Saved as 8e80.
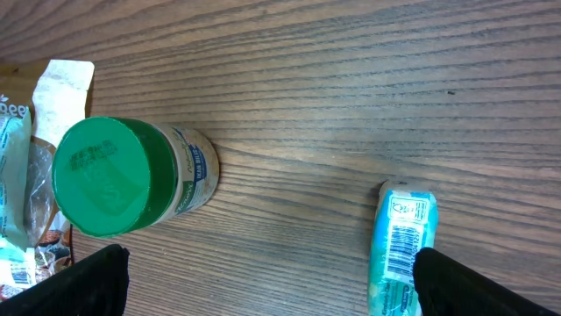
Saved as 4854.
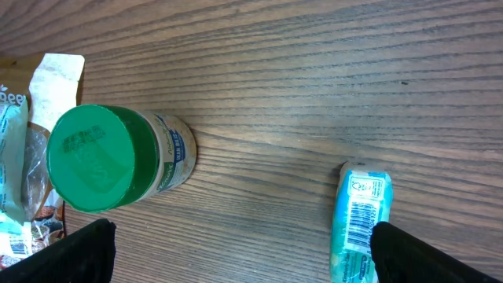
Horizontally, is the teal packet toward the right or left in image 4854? right
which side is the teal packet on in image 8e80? right
